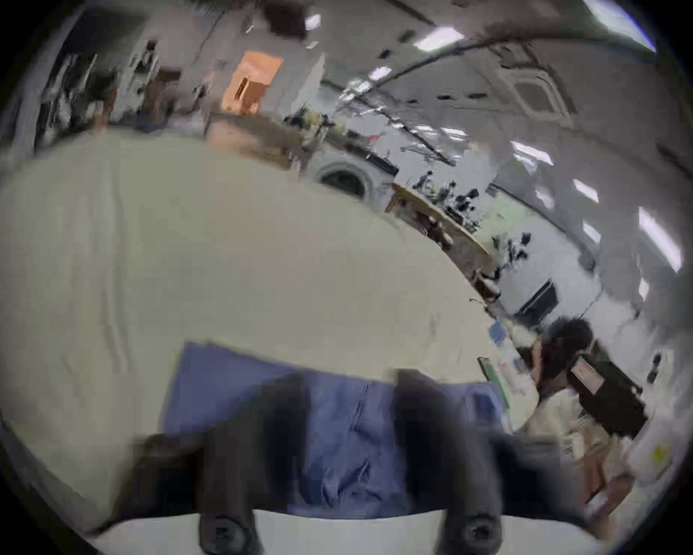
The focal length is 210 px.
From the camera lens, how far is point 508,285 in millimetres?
3727

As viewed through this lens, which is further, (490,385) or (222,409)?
(490,385)

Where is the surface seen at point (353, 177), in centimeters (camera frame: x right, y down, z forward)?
(4.6, -69.0, 135.0)

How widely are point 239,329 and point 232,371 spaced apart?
56mm

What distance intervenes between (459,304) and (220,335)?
726 millimetres

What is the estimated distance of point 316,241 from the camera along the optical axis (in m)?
0.463

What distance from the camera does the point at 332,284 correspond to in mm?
376

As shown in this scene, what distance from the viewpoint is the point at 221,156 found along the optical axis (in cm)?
61.4

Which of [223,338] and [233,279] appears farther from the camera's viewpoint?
[233,279]

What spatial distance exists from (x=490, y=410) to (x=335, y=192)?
0.965 metres

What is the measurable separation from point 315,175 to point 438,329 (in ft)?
4.020

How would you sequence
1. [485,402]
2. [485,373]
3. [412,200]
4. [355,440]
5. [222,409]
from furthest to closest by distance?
1. [412,200]
2. [485,373]
3. [485,402]
4. [355,440]
5. [222,409]

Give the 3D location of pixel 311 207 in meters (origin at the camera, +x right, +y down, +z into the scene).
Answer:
(-0.105, -0.210, 0.612)

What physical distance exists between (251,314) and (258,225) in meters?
0.222

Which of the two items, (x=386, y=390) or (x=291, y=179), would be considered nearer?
(x=386, y=390)

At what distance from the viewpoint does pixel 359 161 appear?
125.7 cm

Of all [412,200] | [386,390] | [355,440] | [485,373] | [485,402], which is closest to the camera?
[355,440]

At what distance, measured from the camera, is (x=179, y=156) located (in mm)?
443

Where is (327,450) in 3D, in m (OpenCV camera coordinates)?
(-0.018, 0.163, 0.156)

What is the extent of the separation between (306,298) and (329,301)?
0.138 ft

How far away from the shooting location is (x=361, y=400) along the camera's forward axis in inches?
8.71

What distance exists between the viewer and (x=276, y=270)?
0.322 m

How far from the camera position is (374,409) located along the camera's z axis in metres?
0.219
